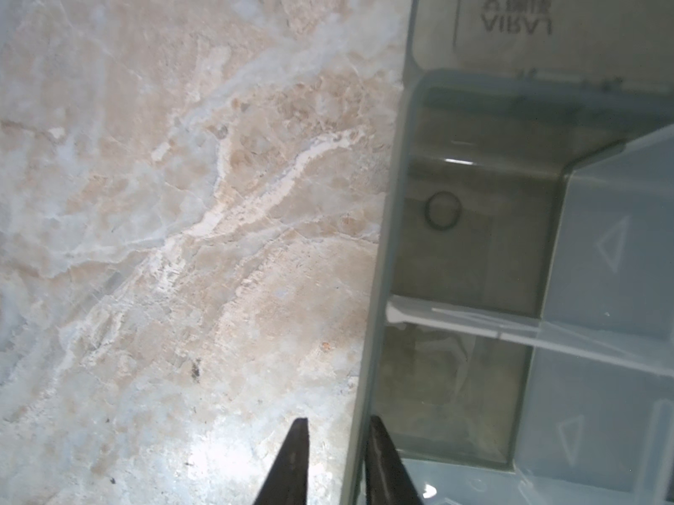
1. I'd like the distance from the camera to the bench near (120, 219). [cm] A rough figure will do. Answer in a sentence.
The estimated depth of the bench near (120, 219) from the camera is 14 cm.
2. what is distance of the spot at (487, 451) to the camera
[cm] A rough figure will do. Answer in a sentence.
From the lens, the spot at (487, 451) is about 13 cm away.
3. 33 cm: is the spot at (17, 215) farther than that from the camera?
no
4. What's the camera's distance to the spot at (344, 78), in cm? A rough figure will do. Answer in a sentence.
Relative to the camera, the spot at (344, 78) sits at a depth of 13 cm.
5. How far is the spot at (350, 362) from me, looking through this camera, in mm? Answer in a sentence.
The spot at (350, 362) appears at a camera distance of 131 mm.
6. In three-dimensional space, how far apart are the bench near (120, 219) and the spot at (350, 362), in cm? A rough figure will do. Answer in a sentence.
The spot at (350, 362) lies at a distance from the bench near (120, 219) of about 13 cm.
